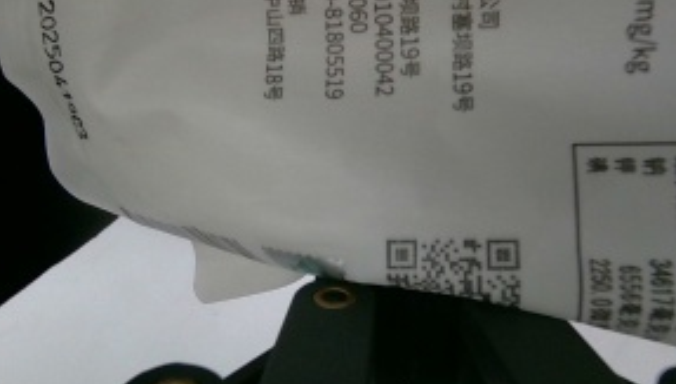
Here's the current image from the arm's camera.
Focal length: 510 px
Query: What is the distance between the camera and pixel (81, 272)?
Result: 36.4 cm.
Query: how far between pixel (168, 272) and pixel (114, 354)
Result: 5.9 cm.
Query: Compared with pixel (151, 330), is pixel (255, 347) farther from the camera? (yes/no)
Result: No.
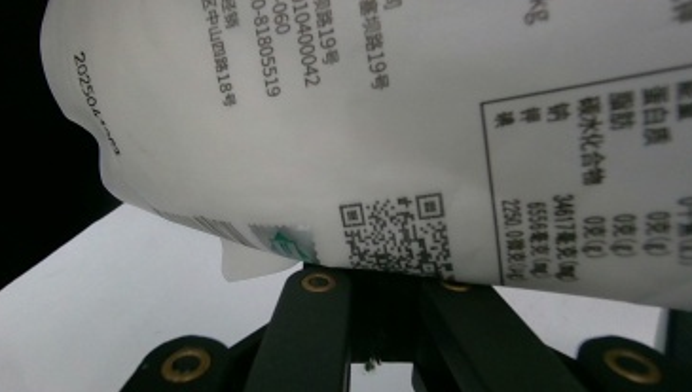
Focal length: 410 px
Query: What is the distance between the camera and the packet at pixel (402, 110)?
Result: 6.7 cm.
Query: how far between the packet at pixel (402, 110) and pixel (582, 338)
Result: 13.2 cm.
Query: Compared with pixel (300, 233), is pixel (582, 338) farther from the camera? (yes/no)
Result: Yes.
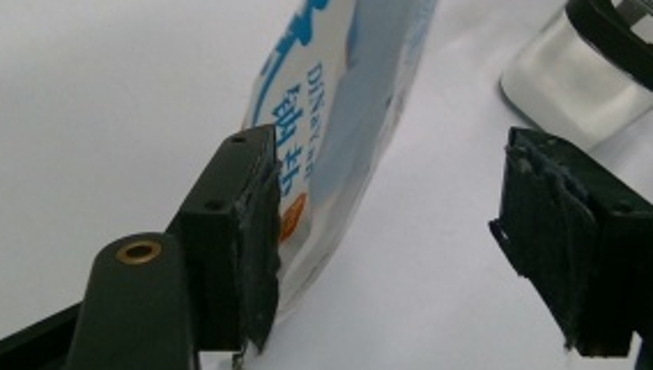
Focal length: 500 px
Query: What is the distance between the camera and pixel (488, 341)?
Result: 22.8 cm.
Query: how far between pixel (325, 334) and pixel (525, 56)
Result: 19.4 cm.
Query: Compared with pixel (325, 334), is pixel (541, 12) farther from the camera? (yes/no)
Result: Yes.
